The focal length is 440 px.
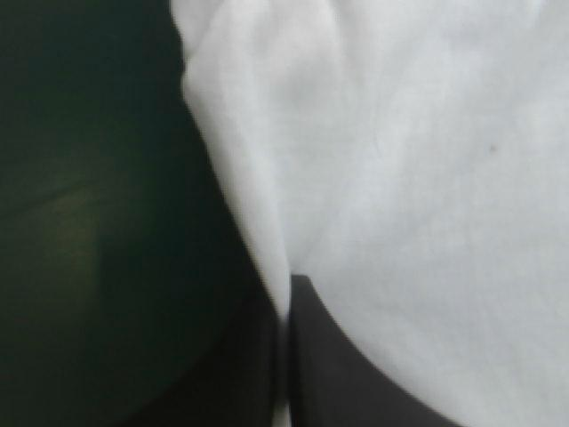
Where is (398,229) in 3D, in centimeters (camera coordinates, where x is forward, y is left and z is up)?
(13.2, -3.5, -1.1)

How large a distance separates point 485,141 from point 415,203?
0.031 metres

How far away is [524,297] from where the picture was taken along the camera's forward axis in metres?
0.135

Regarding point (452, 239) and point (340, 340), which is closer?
point (340, 340)

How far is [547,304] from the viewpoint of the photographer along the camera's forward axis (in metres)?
0.135

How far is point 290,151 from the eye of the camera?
12.9 cm

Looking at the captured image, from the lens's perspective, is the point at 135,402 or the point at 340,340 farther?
the point at 135,402

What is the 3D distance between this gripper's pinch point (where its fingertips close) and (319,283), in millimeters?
13

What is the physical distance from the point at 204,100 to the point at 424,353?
97mm

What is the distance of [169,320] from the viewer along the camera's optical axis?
12.6 centimetres

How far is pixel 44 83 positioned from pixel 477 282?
0.439 feet

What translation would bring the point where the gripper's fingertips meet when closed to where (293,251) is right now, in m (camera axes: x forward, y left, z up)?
(0.007, -0.002, 0.014)

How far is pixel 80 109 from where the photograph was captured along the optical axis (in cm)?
11.4

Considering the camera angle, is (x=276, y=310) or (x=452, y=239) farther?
(x=452, y=239)

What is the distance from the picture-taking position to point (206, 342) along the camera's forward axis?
0.420 feet

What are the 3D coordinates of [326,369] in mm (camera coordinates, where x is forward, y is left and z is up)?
(74, -8, -30)

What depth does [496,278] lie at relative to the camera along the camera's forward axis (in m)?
0.136

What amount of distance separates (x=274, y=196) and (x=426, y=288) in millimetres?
53

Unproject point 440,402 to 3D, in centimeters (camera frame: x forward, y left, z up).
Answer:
(13.3, -4.8, -6.4)

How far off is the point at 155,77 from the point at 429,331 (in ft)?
0.348

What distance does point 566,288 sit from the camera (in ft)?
0.443

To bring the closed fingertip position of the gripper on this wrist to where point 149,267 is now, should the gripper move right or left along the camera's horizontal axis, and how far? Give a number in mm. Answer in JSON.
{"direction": "left", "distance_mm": 38}

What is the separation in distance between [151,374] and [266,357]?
2.60 inches

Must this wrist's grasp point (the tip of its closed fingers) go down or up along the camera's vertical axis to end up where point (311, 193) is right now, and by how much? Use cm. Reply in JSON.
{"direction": "up", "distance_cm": 3.1}

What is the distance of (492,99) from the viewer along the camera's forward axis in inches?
5.49
